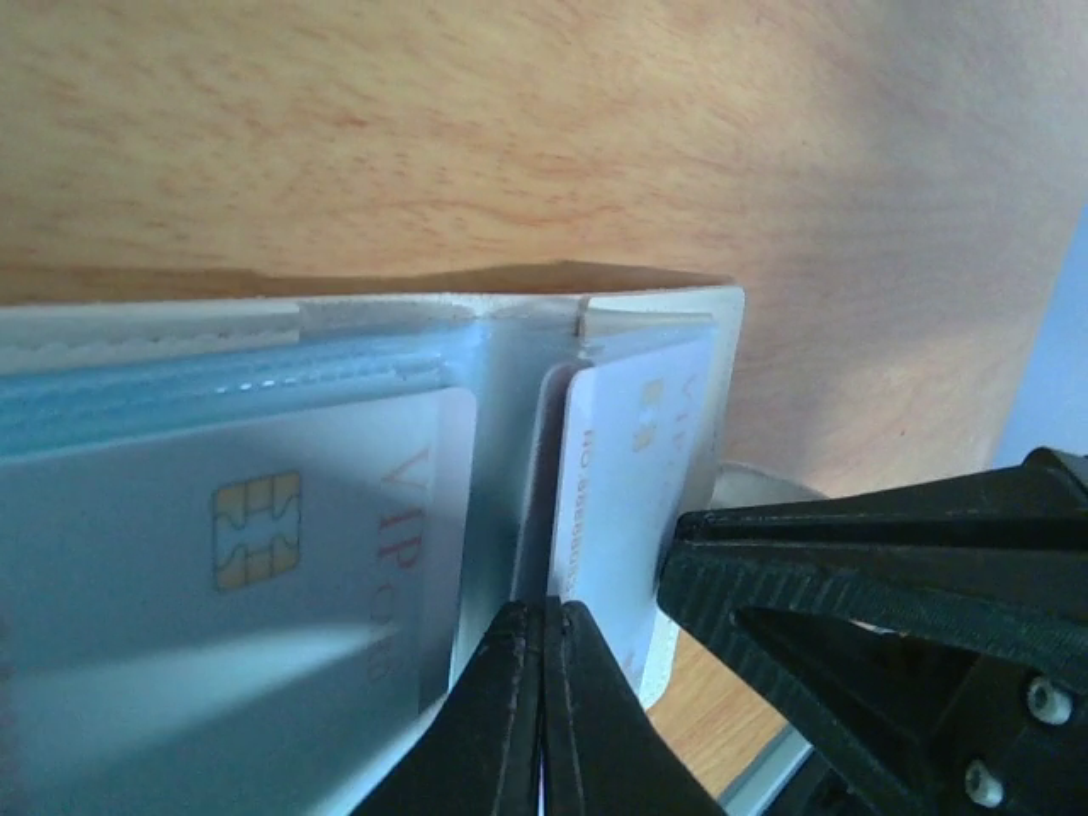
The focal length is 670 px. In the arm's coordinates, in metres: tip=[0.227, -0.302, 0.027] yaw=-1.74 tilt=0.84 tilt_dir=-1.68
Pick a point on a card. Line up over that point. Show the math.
Card: at (228, 595)
Spot straight below the gripper: (535, 633)
Gap right in the image ≈ -0.038 m
Gap up in the image ≈ 0.028 m
Image right, in the arm's axes = (cos(yaw), sin(yaw)) = (cos(-1.74), sin(-1.74)) = (-0.168, -0.986)
Image up, in the arm's axes = (-sin(yaw), cos(yaw)) = (0.986, -0.168)
Move = gap right * image right + gap up * image up = -0.038 * (-0.168, -0.986) + 0.028 * (0.986, -0.168) = (0.034, 0.033) m
New position = tip + move = (0.227, -0.302) + (0.034, 0.033) = (0.261, -0.269) m
Length of the move = sqrt(0.034^2 + 0.033^2) = 0.047 m
Lined up already (within 0.02 m)? 0.047 >= 0.02, so no
